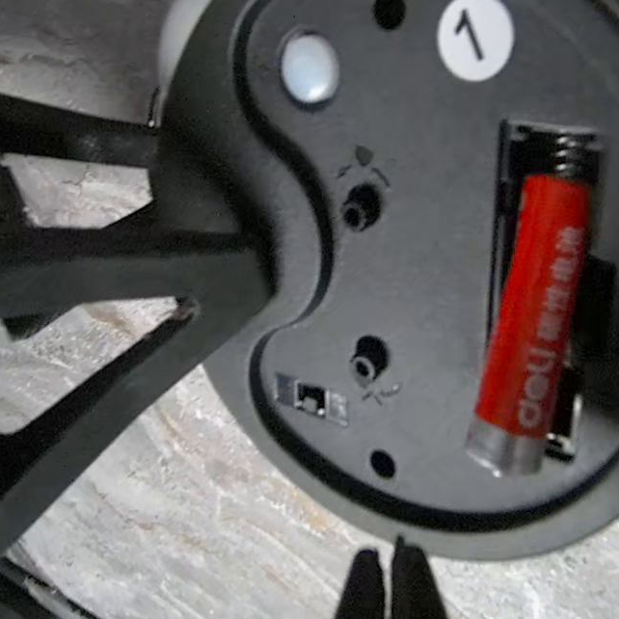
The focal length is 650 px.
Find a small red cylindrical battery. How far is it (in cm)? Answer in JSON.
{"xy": [515, 406], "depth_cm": 10.1}
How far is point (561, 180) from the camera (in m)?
0.104
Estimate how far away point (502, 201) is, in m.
0.110
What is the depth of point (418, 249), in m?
0.120
